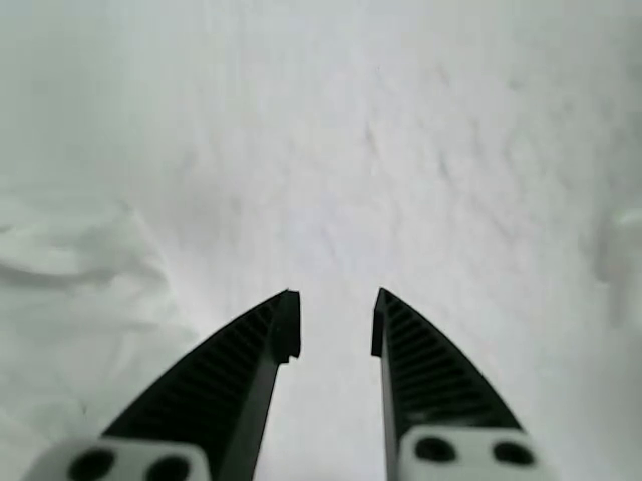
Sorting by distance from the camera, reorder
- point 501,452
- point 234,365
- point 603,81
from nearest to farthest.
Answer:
point 501,452 → point 234,365 → point 603,81

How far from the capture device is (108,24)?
24.7 cm

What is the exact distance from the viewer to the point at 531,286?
22.3 centimetres

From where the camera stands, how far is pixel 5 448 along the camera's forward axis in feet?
0.854

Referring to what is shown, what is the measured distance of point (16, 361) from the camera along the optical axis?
25.8 centimetres

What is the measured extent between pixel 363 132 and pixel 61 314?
0.194 metres

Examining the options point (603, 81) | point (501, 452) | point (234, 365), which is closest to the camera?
point (501, 452)

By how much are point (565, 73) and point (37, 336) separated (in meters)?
0.310

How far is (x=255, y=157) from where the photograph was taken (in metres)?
0.238

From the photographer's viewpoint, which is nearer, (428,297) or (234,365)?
(234,365)

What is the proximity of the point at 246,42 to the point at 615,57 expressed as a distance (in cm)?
18.2

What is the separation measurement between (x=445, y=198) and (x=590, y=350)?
0.330ft

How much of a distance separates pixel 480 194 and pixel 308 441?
0.154 m

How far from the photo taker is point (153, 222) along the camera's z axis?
24.6 centimetres

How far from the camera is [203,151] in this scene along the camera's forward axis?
24.1 centimetres

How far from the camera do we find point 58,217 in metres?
0.253

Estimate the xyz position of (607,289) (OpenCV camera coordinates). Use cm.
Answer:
(13.8, 2.3, 21.9)

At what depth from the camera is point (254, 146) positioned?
0.238 metres

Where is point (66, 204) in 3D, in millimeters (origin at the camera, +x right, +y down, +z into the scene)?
(-141, -20, 252)

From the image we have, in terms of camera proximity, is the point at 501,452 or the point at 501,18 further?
the point at 501,18

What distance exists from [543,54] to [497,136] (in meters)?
0.045

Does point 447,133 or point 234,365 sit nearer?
point 234,365

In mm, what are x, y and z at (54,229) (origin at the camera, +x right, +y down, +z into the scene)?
(-148, -6, 254)
